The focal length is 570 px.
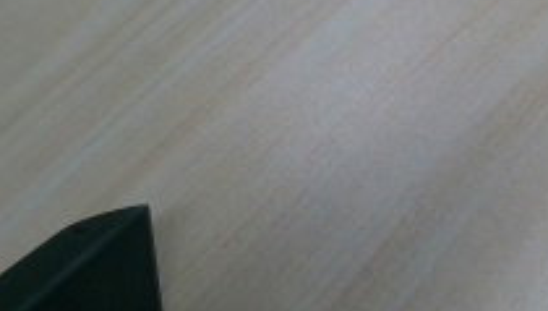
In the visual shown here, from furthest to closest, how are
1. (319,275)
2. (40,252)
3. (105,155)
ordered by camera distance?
(105,155) → (319,275) → (40,252)

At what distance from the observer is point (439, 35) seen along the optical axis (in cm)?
12.3

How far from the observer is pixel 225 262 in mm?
105

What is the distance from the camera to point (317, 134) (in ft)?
0.377

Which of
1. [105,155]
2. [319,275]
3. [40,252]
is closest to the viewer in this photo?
[40,252]

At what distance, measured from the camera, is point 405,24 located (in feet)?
0.411

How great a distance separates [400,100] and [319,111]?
17 millimetres

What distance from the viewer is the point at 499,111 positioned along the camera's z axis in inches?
4.36

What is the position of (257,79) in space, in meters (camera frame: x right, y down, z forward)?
(-0.003, -0.016, 0.124)

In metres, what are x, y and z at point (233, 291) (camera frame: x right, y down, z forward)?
(-0.007, 0.024, 0.102)

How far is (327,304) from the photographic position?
9.7cm

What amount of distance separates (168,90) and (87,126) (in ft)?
0.058

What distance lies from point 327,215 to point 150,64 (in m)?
0.053

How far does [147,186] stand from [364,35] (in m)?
0.056

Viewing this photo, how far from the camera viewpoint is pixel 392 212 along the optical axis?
0.340 ft

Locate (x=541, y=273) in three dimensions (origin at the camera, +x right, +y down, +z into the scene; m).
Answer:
(0.047, 0.021, 0.093)

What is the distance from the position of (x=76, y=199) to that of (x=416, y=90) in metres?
0.070

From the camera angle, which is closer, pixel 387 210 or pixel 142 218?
pixel 142 218

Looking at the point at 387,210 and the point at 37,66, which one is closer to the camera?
the point at 387,210

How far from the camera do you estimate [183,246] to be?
0.108 m

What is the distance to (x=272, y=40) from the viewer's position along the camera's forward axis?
0.423 ft

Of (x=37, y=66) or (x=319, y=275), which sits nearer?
(x=319, y=275)

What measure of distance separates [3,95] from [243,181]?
5.7 cm
